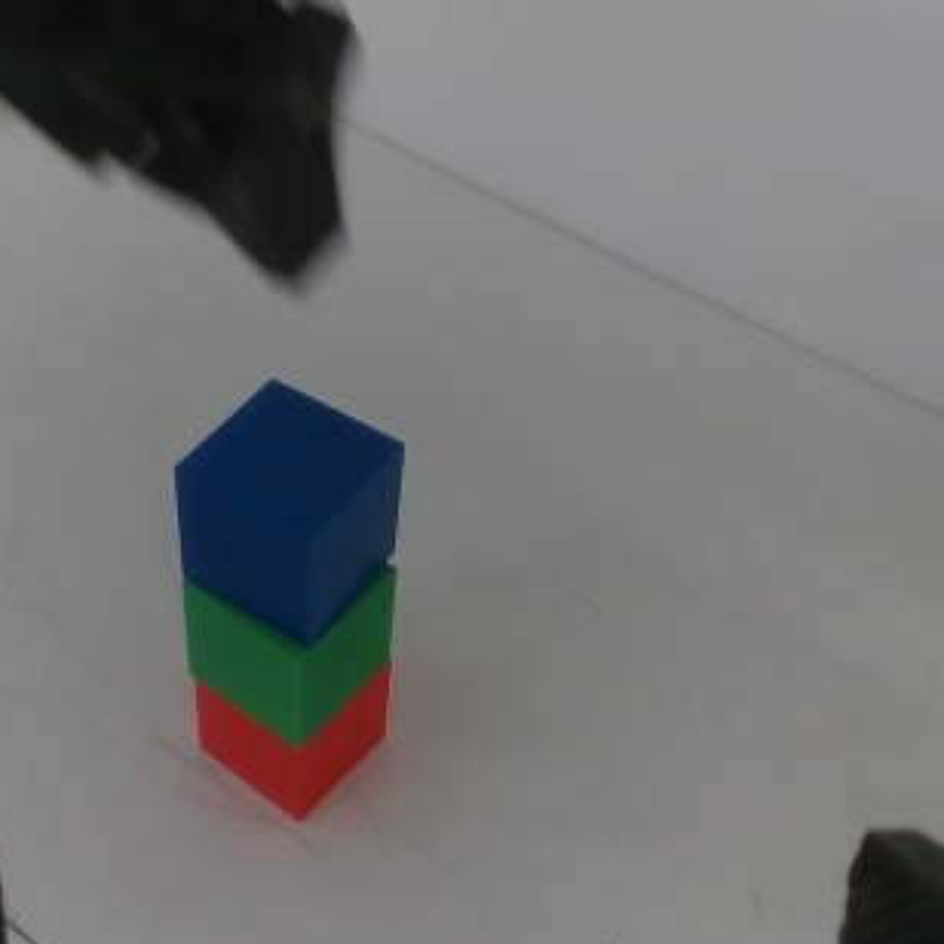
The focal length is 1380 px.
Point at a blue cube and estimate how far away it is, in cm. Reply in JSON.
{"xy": [289, 479], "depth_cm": 40.9}
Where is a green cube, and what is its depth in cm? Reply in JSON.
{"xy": [283, 678], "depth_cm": 44.5}
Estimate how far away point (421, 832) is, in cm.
50.5
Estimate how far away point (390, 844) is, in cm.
50.0
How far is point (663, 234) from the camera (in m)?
0.725
